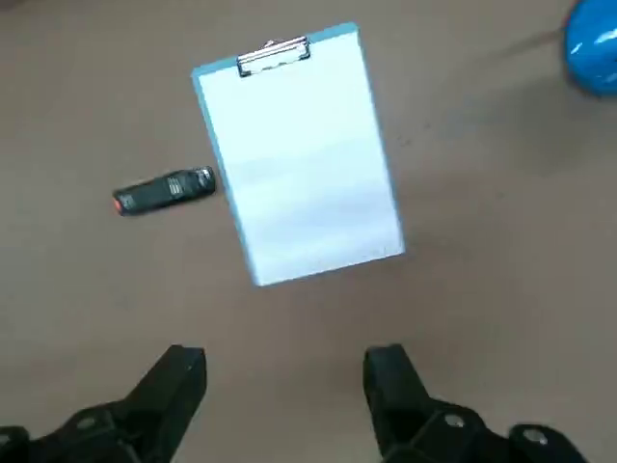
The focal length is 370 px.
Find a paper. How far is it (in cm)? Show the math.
Location: (300, 155)
Endpoints: (272, 42), (326, 271)
Apparent size = sqrt((326 - 272)^2 + (271 - 42)^2) = 235 px
Real size: about 31.1 cm
Distance = focal length * real size / apparent size = 370 * 31.1 / 235 = 49.0 cm
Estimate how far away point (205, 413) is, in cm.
59.2
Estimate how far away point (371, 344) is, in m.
0.56
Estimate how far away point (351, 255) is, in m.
0.53
